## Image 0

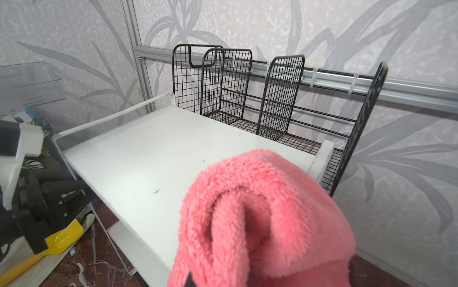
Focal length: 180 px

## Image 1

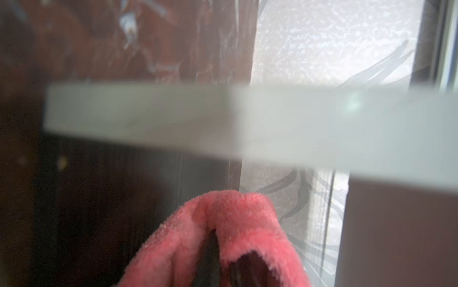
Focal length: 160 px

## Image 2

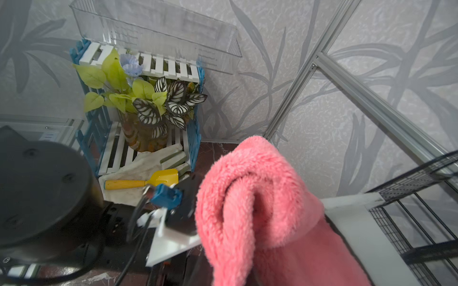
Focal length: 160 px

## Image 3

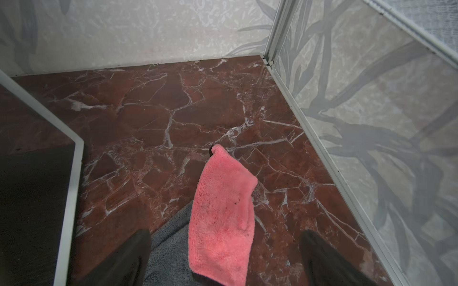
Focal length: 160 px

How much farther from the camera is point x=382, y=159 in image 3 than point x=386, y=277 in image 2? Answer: 0.098 m
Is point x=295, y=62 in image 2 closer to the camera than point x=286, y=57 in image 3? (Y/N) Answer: N
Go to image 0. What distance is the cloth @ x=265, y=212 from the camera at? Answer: ~0.074 m
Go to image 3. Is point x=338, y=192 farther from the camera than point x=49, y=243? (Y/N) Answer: Y
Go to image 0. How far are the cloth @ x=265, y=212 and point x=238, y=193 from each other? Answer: ~0.013 m
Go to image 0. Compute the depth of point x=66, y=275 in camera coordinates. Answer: ~0.419 m
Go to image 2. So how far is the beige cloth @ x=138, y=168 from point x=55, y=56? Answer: ~0.360 m
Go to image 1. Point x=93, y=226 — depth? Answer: ~0.069 m
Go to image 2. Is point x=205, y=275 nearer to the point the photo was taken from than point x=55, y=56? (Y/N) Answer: Y
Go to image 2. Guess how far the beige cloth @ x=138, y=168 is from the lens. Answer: ~0.480 m
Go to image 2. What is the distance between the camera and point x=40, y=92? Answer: ~0.481 m
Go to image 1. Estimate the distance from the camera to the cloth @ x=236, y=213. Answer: ~0.086 m
